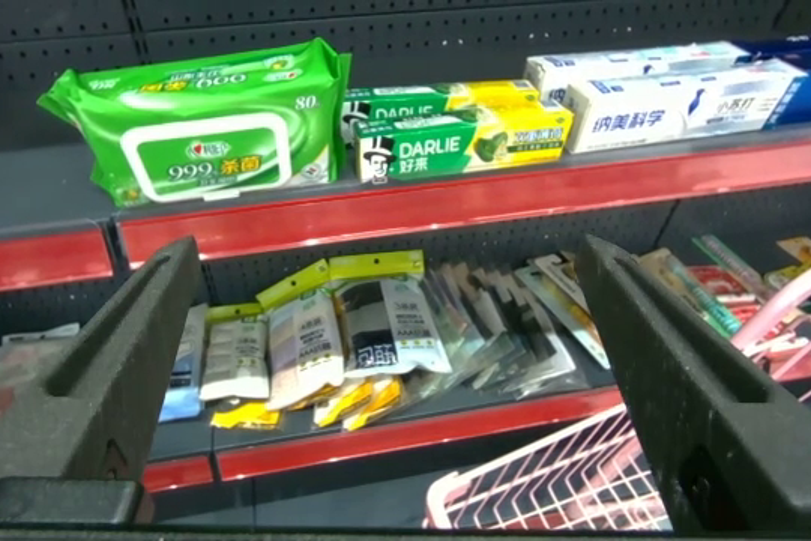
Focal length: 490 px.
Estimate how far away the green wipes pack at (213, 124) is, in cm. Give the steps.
Physical span ≈ 18.3 cm
Edges: (88, 140), (338, 109)
Span in pixels = sqrt((338 - 88)^2 + (140 - 109)^2) = 252 px
Distance from the camera = focal length * physical span / span in pixels = 490 * 18.3 / 252 = 35.6 cm
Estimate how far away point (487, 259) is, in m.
1.033
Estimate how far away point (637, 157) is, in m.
0.490
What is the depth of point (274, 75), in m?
0.358
